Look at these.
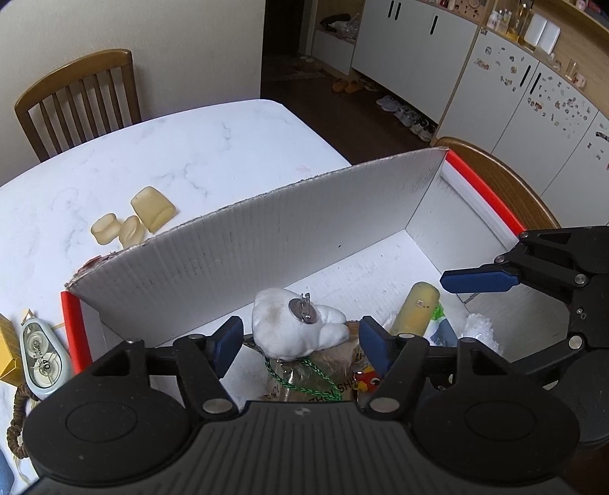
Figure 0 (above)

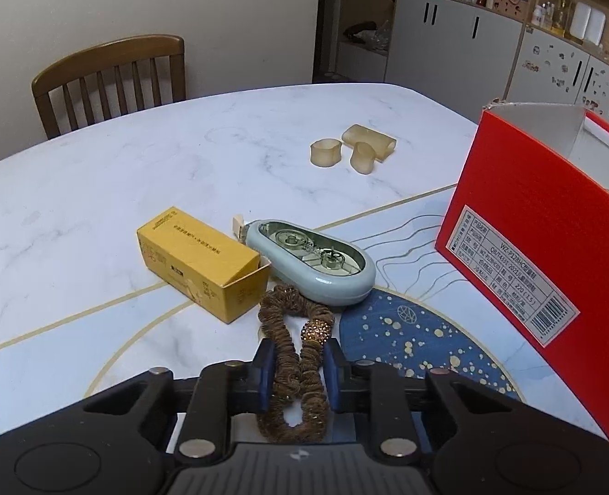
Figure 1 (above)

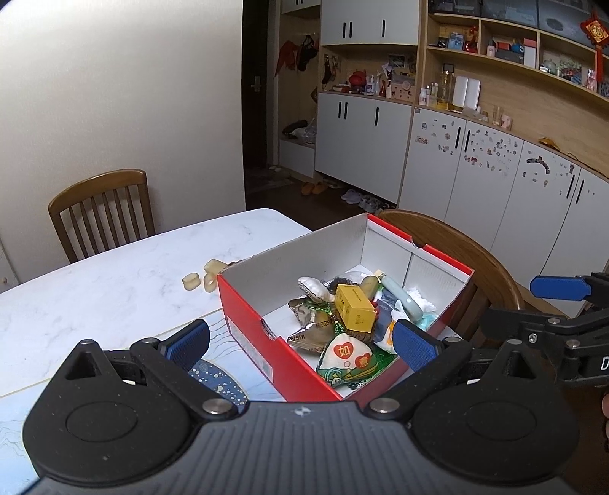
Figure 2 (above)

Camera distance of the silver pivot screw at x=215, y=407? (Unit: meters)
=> 0.059 meters
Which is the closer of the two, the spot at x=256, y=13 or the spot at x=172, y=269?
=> the spot at x=172, y=269
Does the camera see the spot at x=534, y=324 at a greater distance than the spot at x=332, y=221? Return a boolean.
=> false
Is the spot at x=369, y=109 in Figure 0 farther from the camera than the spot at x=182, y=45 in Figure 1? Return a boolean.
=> true
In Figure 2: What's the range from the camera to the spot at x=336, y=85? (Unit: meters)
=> 2.367 meters
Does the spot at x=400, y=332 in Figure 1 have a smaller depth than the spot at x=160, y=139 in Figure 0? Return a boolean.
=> true
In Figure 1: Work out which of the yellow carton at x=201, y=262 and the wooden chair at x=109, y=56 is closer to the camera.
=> the yellow carton
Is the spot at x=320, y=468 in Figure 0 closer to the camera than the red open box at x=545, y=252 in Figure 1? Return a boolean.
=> true
